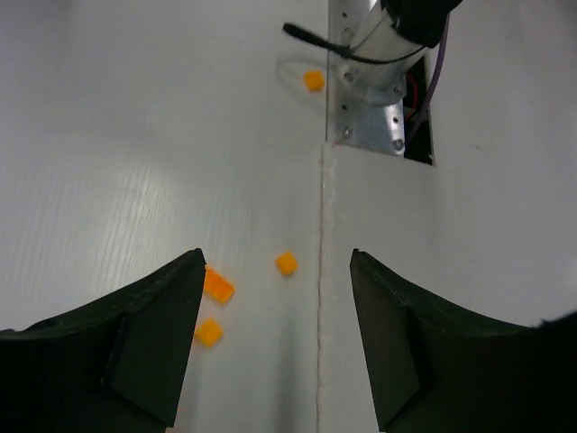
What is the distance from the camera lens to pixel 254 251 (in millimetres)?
297

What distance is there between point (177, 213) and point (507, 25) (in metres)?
0.531

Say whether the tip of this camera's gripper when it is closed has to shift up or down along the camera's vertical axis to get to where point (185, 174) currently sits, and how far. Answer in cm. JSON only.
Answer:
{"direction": "up", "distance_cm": 5.4}

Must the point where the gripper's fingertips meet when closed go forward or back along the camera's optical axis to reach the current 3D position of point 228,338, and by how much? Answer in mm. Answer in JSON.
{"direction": "forward", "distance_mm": 122}

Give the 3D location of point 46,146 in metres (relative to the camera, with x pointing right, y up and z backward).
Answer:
(-0.185, 0.053, -0.264)

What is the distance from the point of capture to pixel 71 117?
0.276m

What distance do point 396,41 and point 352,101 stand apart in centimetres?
6.8

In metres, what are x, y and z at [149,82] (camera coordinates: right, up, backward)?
(-0.124, 0.117, -0.306)

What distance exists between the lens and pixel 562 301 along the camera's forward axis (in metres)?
0.389

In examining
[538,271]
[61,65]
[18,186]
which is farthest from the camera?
[538,271]

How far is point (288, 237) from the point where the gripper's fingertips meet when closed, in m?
0.162

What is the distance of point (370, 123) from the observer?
363 mm

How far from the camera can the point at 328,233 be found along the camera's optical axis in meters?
0.317

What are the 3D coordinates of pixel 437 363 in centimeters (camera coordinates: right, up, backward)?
(2.7, -2.7, -6.5)

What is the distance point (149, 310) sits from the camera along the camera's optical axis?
0.093 metres

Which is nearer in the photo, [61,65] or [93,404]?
[93,404]

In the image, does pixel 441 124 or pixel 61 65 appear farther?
pixel 441 124

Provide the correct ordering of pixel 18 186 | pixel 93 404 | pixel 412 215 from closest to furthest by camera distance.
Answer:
pixel 93 404 → pixel 18 186 → pixel 412 215

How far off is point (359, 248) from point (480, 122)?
24.4cm

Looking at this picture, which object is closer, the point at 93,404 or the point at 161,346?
the point at 93,404

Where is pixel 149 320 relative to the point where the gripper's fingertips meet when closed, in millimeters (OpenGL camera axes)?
(-31, -9, 56)

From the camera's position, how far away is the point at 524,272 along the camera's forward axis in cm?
38.3

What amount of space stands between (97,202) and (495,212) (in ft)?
1.300

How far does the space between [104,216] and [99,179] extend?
29 millimetres

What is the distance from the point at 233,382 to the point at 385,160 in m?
0.249

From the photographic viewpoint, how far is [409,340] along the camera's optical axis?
0.079 meters

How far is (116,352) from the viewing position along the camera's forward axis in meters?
0.076
